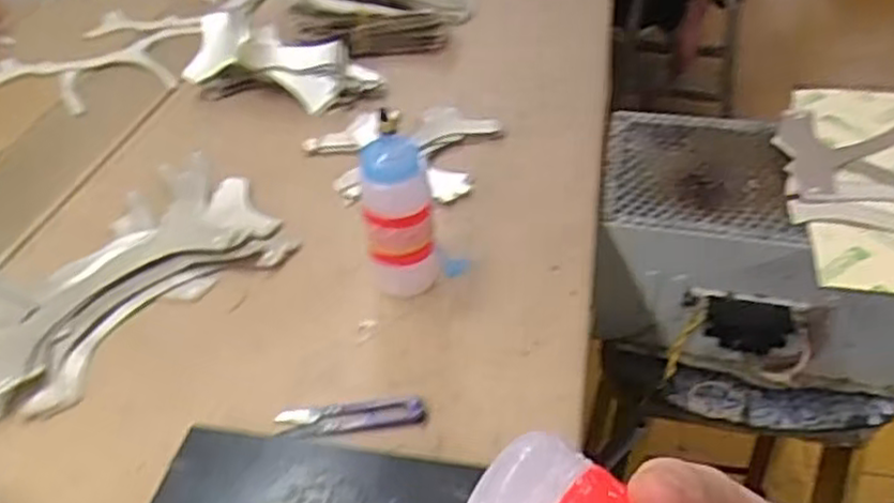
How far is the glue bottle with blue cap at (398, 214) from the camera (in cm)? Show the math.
Endpoints: (388, 133), (407, 297)
Real size ~ 13.1 cm
Size in the image = sqrt((407 - 388)**2 + (297 - 133)**2) = 165 px
Focal length ~ 760 px
Depth = focal length * real size / size in the image = 760 * 13.1 / 165 = 60.3 cm
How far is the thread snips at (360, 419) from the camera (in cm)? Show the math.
Endpoints: (278, 424), (427, 407)
Real size ~ 10.3 cm
Size in the image = sqrt((427 - 278)**2 + (424 - 407)**2) = 150 px
Depth = focal length * real size / size in the image = 760 * 10.3 / 150 = 52.2 cm
